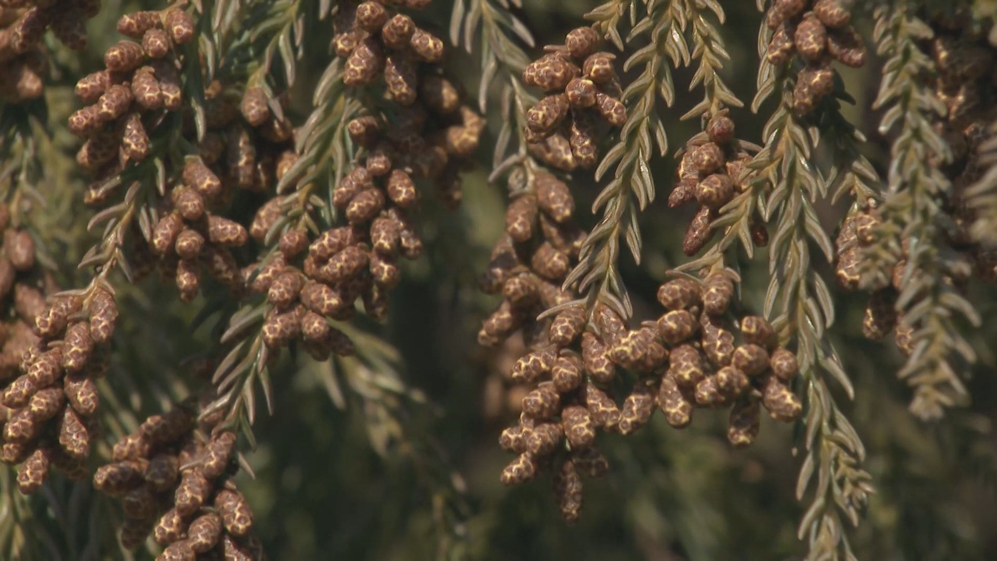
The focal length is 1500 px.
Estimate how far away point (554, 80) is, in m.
0.21
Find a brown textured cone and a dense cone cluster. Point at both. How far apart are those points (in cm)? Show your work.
Brown textured cone: at (568, 490), depth ≈ 21.5 cm
Dense cone cluster: at (661, 382), depth ≈ 20.9 cm
Gap in the image plane ≈ 2.0 cm
Depth gap = 21.5 - 20.9 = 0.6 cm
Total distance = √(gap in the image plane² + depth gap²) = √(2.0² + 0.6²) = 2.1 cm
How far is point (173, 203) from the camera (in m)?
0.22
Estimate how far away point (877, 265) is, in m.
0.19
